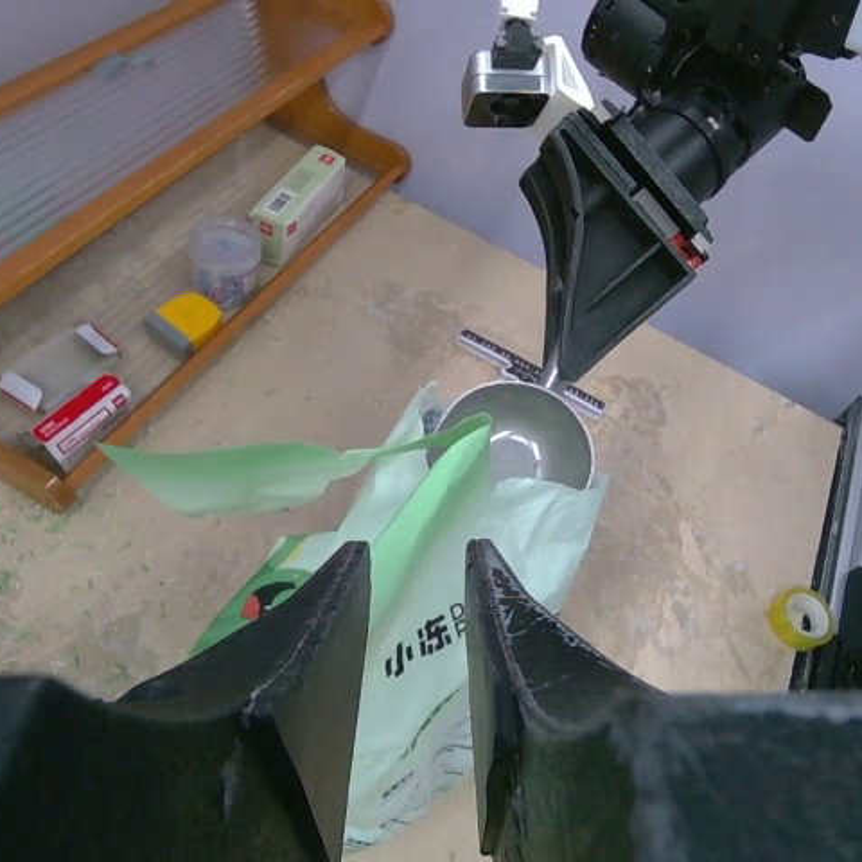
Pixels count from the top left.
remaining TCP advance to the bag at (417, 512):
62 millimetres
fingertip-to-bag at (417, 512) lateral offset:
5 millimetres left
